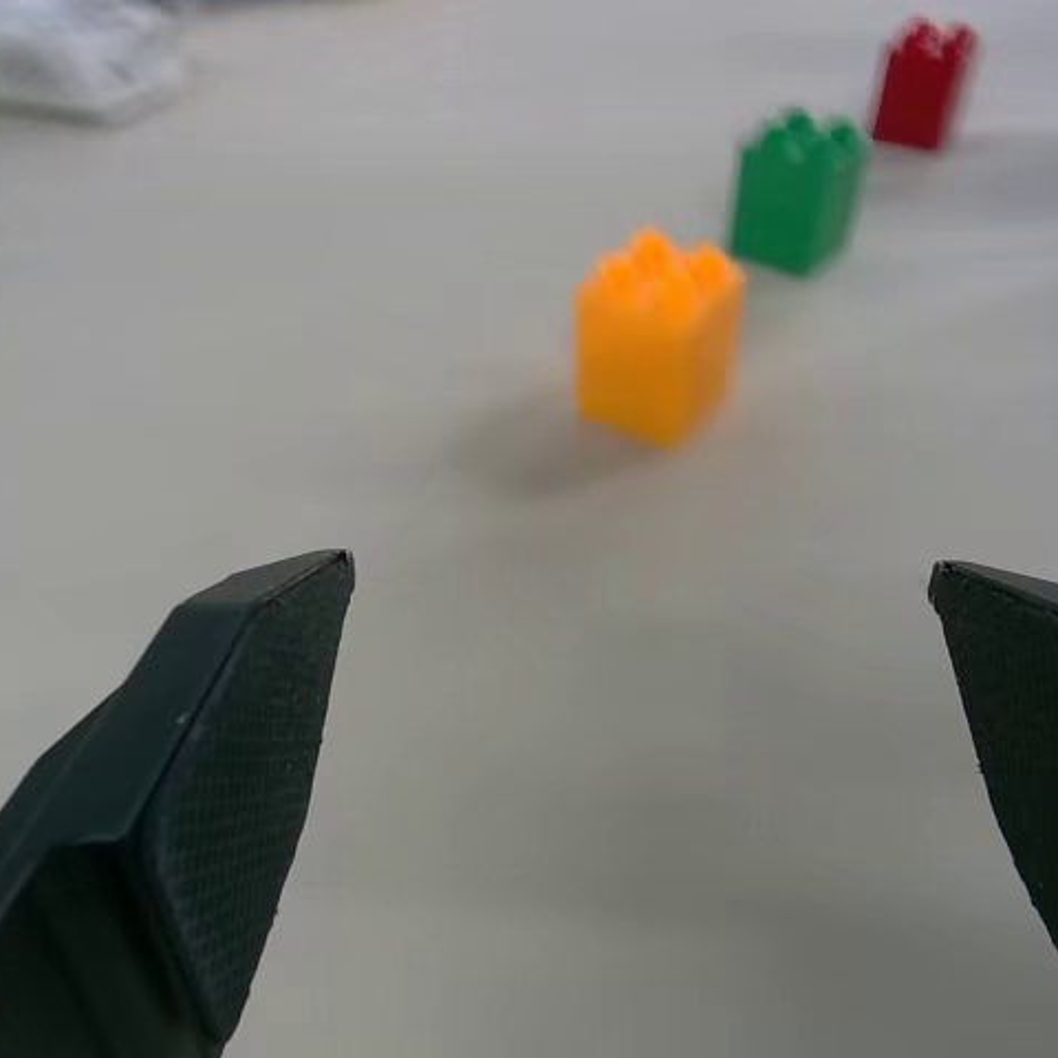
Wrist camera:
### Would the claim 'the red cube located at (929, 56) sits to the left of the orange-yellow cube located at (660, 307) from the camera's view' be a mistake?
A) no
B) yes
B) yes

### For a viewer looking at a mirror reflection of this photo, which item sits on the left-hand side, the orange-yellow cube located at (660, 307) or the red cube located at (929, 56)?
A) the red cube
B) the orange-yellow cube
A) the red cube

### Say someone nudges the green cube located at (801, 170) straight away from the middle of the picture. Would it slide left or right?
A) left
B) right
B) right

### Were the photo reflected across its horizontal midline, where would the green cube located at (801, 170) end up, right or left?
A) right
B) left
A) right

